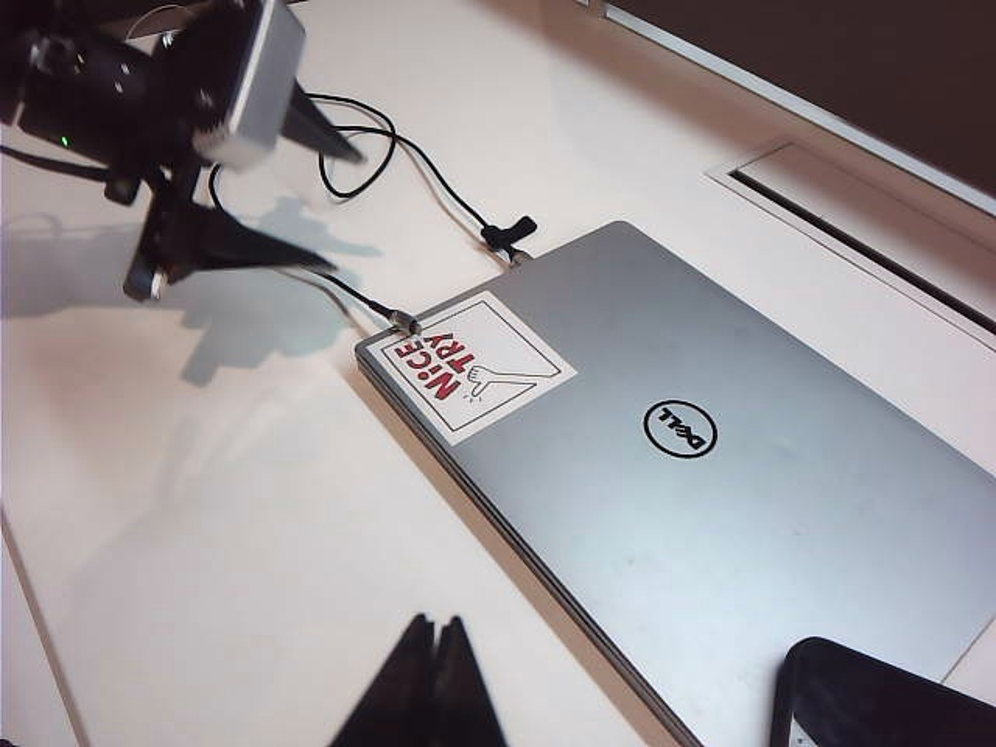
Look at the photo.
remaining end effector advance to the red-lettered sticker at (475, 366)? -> 29.4 centimeters
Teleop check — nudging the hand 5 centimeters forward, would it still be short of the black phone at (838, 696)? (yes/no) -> yes
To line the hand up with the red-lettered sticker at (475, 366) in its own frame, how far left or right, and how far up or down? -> 1.6 centimeters to the left, 13.4 centimeters down
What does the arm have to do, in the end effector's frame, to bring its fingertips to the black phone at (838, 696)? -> 14.0 centimeters to the right, 18.0 centimeters down, 11.7 centimeters forward
